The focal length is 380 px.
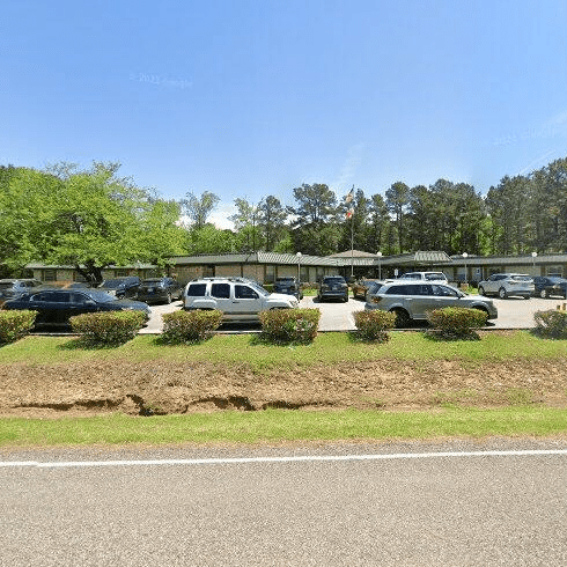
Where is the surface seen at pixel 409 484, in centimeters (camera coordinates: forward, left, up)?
(439, -148, -236)

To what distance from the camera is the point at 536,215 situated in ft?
216

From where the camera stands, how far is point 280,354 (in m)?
11.0

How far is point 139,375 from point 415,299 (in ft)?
32.3

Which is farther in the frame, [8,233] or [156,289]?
[8,233]

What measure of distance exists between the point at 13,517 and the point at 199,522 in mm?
1879

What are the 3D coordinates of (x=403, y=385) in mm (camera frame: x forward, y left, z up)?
(9775, -3164, -2697)

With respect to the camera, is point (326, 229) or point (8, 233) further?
point (326, 229)

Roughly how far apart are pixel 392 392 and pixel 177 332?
6808 mm

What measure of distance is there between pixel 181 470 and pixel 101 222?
28553mm

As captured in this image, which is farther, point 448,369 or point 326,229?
point 326,229

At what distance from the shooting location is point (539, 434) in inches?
229

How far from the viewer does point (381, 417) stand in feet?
23.3

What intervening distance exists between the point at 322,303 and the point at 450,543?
23007 mm

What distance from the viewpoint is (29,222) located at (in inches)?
1163

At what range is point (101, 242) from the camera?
2806 cm

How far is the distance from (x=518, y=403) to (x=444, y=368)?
196 centimetres

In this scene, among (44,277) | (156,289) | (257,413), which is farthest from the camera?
(44,277)

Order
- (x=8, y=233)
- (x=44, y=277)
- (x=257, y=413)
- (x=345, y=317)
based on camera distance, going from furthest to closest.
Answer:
(x=44, y=277)
(x=8, y=233)
(x=345, y=317)
(x=257, y=413)

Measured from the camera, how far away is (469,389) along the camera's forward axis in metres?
9.43

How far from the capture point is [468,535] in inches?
134

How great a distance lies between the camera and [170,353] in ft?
37.4

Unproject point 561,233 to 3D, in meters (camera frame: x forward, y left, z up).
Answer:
(61.89, -47.93, 8.61)
